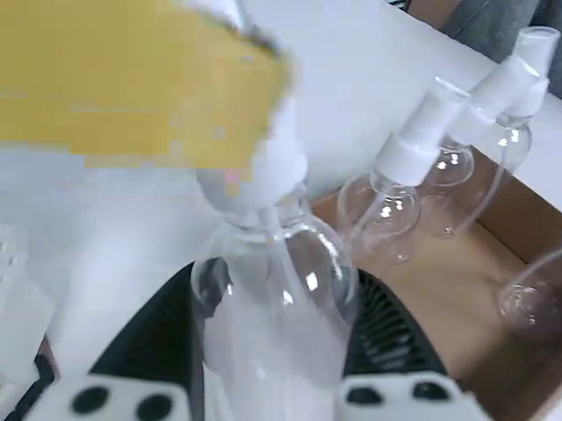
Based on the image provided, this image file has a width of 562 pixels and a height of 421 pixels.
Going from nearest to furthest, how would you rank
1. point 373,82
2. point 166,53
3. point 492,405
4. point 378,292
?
1. point 166,53
2. point 378,292
3. point 492,405
4. point 373,82

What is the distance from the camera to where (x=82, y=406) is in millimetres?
70

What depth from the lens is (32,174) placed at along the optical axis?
0.295 m

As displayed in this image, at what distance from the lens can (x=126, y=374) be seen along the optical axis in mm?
80

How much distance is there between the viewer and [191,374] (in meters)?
0.085

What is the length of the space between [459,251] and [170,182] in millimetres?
225

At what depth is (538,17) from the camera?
41.6 centimetres

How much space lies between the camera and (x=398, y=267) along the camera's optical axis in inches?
10.90

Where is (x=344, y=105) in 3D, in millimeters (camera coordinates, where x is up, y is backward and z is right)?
(105, -396, 55)

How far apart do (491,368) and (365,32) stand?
0.403 metres

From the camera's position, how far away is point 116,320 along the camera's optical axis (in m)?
0.238

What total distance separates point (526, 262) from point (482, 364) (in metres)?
0.084

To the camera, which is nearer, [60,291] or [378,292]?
[378,292]

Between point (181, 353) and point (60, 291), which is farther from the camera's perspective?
point (60, 291)

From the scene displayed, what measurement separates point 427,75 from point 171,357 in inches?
17.36

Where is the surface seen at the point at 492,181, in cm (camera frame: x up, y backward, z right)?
(1.9, -26.5, 13.5)

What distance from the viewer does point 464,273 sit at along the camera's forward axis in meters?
0.282
